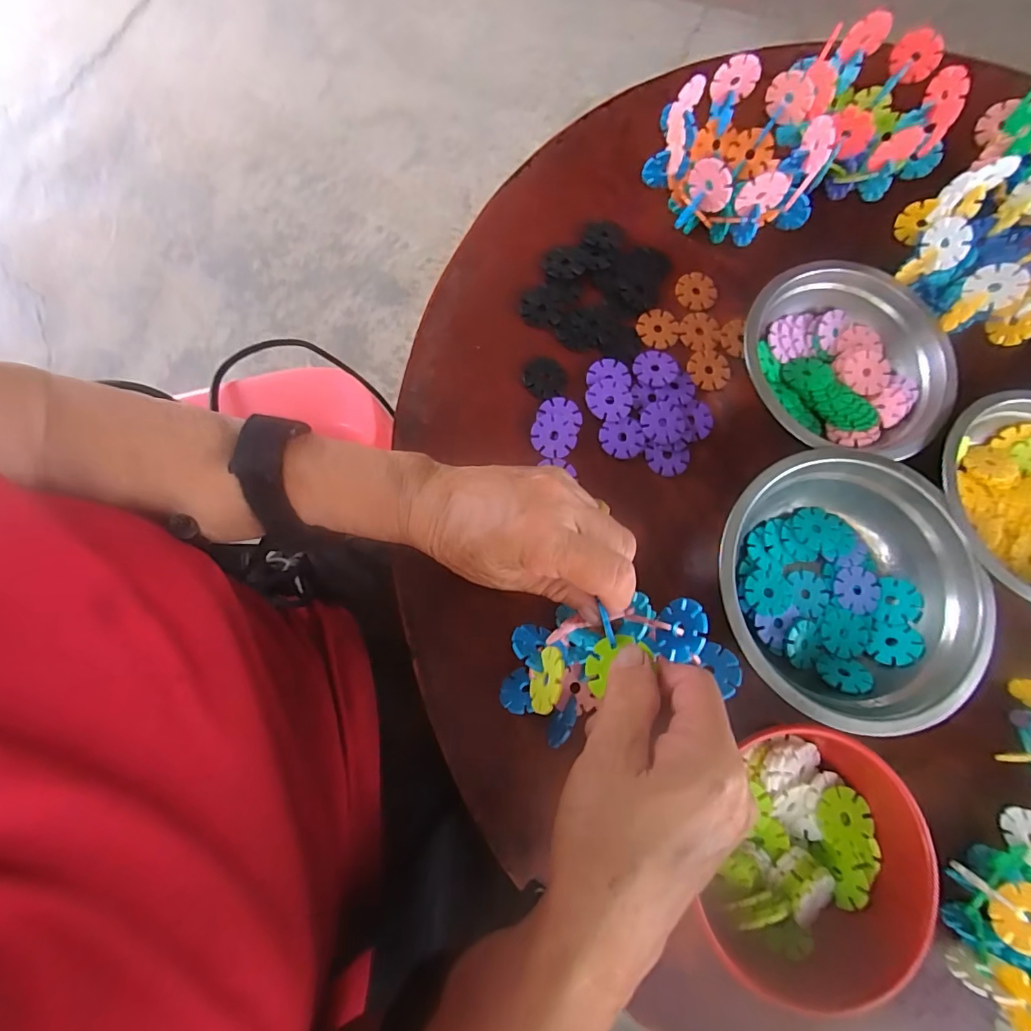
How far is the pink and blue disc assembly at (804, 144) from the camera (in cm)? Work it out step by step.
Edges: (644, 182), (969, 74)
True size ≈ 25.4 cm
Size in the image = √((969 - 644)² + (182 - 74)²) = 342 px
Focal length ≈ 490 px
Distance from the camera = focal length · true size / size in the image = 490 · 25.4 / 342 = 36.4 cm
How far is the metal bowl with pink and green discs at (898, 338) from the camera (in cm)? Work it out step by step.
Edges: (744, 362), (957, 362)
True size ≈ 15.0 cm
Size in the image = 957 - 744 = 213 px
Distance from the camera = focal length · true size / size in the image = 490 · 15.0 / 213 = 34.5 cm
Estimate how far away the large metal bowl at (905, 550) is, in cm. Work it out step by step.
Edges: (857, 451), (857, 736)
True size ≈ 18.1 cm
Size in the image = 736 - 451 = 285 px
Distance from the camera = focal length · true size / size in the image = 490 · 18.1 / 285 = 31.1 cm
